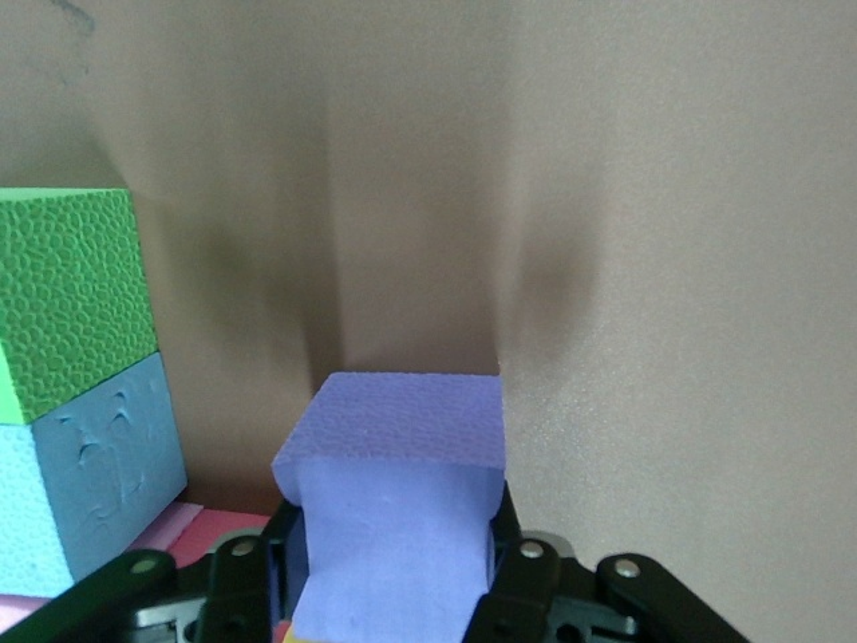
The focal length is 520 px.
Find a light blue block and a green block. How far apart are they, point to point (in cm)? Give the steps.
Light blue block: at (94, 469), depth: about 16.4 cm
Green block: at (75, 314), depth: about 15.6 cm
Gap in the image plane: about 4.9 cm
Depth gap = 16.4 - 15.6 = 0.8 cm
Total distance = sqrt(gap in the image plane^2 + depth gap^2) = sqrt(4.9^2 + 0.8^2) = 5.0 cm
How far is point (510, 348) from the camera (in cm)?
17.8
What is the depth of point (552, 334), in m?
0.174
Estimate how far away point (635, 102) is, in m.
0.150
